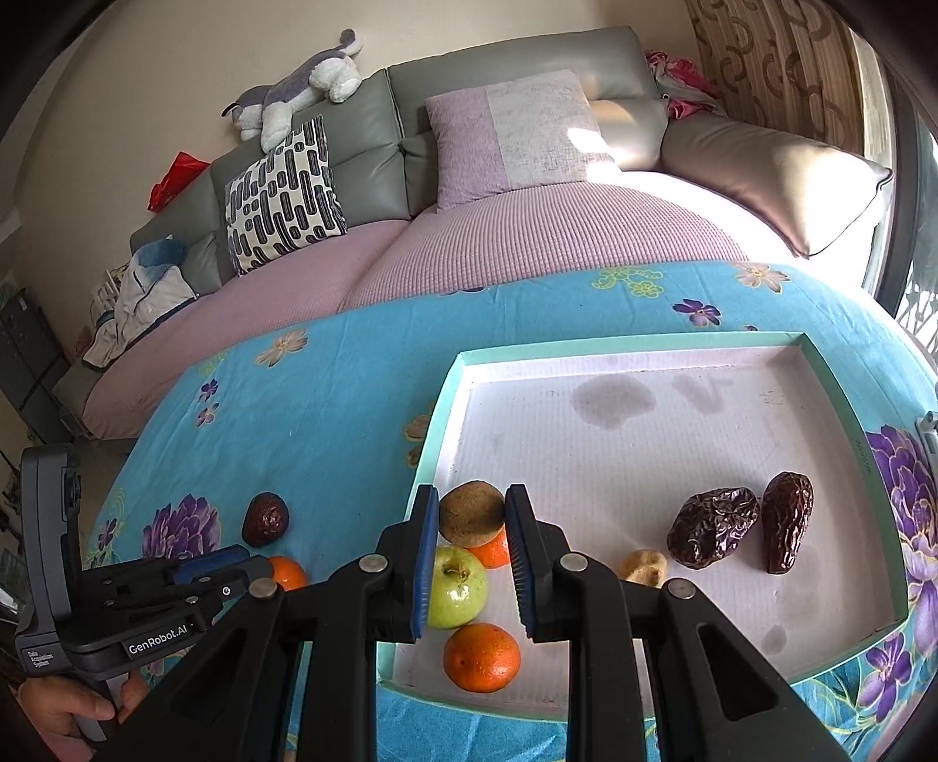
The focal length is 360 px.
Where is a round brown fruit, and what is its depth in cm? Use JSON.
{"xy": [472, 513], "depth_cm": 12.1}
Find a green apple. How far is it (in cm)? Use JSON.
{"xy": [458, 586], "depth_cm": 14.0}
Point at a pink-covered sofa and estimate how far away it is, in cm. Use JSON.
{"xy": [527, 234], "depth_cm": 48.0}
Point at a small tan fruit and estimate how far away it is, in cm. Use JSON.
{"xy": [645, 565], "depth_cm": 14.1}
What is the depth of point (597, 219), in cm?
45.6
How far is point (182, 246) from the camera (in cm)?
100.8
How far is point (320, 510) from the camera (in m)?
0.24
